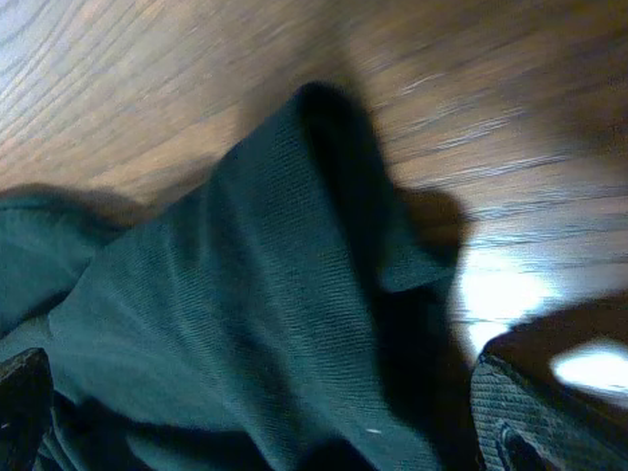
**Advance the TCP 1 cm along its approach direction: would it remain short of the cloth @ (232, 321)?**
Yes.

**left/right distance from the fingertips to the cloth @ (232, 321)
Use cm.**
Left 0.7 cm.

